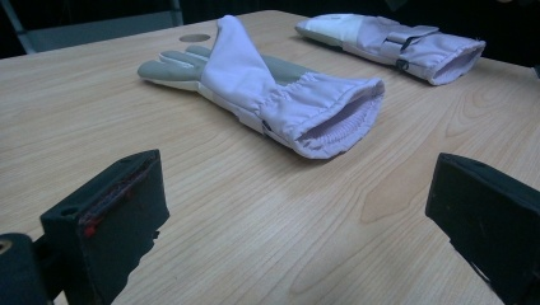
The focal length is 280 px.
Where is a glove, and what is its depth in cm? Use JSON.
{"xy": [436, 55], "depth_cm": 30.1}
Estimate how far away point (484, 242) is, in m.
0.07
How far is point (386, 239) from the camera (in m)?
0.15
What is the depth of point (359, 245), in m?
0.15
